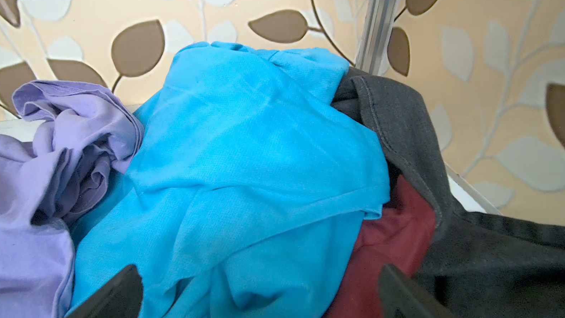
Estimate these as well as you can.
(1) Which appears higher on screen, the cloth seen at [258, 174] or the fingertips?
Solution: the cloth seen at [258, 174]
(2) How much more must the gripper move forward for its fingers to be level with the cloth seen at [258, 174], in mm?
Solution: 72
